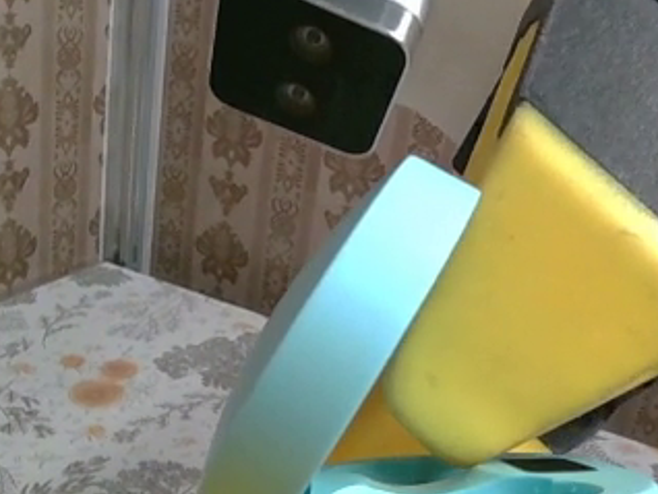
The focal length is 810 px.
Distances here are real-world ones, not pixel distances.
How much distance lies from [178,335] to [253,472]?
72.1 centimetres

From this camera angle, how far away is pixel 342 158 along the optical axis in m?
0.83

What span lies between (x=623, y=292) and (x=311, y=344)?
38 millimetres

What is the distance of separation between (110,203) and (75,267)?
8.0cm

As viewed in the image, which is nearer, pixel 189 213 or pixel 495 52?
pixel 495 52

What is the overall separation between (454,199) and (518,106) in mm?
23

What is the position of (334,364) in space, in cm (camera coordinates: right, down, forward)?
(0.1, 1.0, 6.9)

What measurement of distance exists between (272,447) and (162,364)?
0.67 meters

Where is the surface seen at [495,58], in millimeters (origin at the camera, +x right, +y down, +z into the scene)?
(37, -42, 177)

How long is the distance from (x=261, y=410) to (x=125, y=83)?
0.87 metres

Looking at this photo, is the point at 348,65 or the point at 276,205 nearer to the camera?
the point at 348,65

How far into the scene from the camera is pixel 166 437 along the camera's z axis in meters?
0.62

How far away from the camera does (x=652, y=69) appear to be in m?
0.10

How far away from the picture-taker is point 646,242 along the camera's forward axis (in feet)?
0.28

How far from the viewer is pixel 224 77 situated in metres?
0.19

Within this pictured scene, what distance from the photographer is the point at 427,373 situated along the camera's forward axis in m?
0.09

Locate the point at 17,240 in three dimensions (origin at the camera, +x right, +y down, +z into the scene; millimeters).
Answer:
(-302, -5, 849)

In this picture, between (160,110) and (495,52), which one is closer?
(495,52)

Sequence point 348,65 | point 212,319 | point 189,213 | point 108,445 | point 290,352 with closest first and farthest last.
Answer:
point 290,352 < point 348,65 < point 108,445 < point 212,319 < point 189,213

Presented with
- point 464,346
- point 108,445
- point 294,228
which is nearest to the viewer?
point 464,346

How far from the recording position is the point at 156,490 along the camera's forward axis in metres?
0.56

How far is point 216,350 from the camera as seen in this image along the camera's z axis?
758 mm

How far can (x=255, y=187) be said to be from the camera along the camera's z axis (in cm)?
88.6
